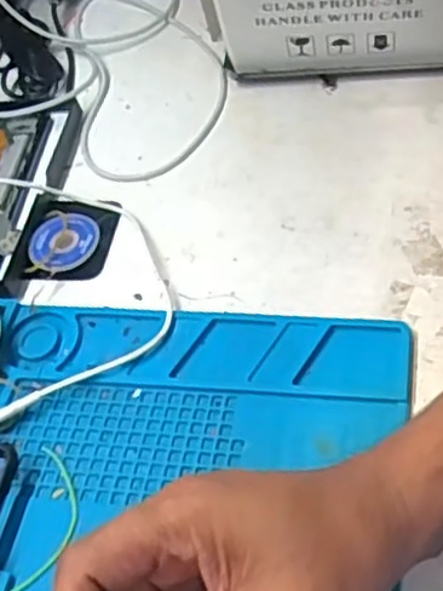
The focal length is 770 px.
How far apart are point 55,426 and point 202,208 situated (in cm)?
17.3

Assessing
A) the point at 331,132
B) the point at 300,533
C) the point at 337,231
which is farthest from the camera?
the point at 331,132

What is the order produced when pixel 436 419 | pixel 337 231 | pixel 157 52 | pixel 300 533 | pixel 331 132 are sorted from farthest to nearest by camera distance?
1. pixel 157 52
2. pixel 331 132
3. pixel 337 231
4. pixel 436 419
5. pixel 300 533

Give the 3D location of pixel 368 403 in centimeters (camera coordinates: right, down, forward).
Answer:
(8.1, 5.8, 42.6)

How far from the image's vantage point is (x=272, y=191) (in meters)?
0.54

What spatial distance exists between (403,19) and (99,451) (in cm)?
35.9

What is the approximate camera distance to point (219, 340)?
467 mm

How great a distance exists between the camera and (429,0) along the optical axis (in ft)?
1.70

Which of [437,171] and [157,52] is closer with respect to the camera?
[437,171]

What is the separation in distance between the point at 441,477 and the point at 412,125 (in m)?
0.30

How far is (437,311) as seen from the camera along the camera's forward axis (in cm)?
45.3

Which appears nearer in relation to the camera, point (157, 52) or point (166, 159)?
point (166, 159)

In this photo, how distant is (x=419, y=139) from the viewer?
53.9 centimetres

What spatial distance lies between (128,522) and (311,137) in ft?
1.12

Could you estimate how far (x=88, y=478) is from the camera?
43.7 cm

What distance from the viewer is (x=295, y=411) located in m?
0.43

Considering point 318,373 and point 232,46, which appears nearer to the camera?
point 318,373

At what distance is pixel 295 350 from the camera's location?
1.489ft

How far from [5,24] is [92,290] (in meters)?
0.30

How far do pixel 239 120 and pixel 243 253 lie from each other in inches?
5.18

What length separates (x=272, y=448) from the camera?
0.42 meters

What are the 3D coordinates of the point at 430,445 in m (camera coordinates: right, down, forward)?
(0.091, 0.064, 0.337)

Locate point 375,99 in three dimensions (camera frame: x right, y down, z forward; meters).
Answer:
(0.118, -0.150, 0.570)
